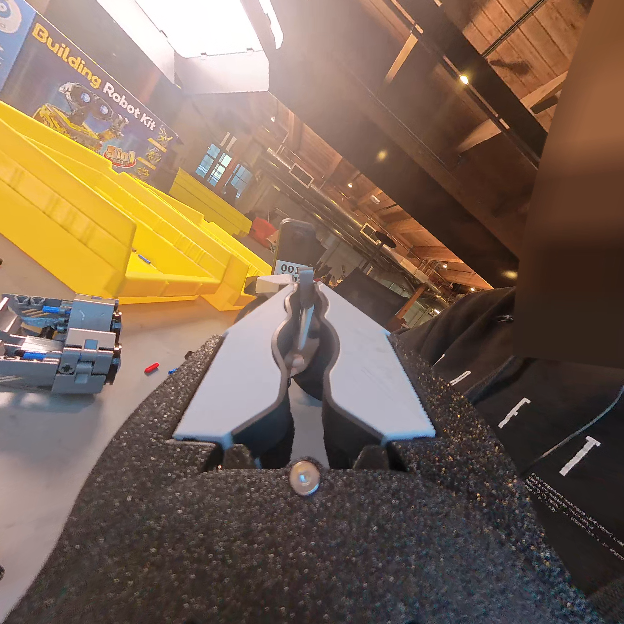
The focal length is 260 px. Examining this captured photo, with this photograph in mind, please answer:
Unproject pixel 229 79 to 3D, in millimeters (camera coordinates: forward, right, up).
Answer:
(559, -175, 497)

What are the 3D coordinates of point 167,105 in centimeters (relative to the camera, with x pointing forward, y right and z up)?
(58.4, -32.3, 46.0)

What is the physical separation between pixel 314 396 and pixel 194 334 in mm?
205

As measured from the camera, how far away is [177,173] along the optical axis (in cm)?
94.4

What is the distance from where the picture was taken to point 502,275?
14.292 feet

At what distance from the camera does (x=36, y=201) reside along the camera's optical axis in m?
0.258

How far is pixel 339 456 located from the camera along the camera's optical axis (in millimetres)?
275

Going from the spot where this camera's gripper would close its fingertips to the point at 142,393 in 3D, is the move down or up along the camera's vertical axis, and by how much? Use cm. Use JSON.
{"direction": "down", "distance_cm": 8.2}

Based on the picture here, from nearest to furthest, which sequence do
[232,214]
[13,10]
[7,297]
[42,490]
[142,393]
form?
[42,490] → [7,297] → [142,393] → [13,10] → [232,214]

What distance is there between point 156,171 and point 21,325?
56.3 centimetres

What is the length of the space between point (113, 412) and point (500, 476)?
0.229 metres

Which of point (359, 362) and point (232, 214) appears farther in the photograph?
point (232, 214)

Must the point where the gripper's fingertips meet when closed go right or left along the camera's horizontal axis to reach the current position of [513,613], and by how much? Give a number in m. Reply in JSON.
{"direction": "right", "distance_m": 0.029}

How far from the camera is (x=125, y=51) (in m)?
0.492

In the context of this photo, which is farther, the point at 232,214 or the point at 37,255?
the point at 232,214

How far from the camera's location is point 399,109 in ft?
10.901

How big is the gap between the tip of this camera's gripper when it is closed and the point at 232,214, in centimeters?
96.2

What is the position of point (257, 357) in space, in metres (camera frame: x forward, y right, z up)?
(0.086, -0.018, -0.015)

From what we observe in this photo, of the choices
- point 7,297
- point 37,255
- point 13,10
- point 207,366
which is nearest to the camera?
point 207,366

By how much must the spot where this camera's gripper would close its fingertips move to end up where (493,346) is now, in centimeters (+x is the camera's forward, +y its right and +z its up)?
(16.8, 22.2, -5.7)

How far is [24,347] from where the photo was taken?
0.170 metres

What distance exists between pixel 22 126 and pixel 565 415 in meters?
0.687

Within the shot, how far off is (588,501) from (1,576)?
31.1 cm

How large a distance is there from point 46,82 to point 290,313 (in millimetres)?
622

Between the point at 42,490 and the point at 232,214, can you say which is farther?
the point at 232,214

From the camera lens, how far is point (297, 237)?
1.026ft

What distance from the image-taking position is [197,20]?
500 mm
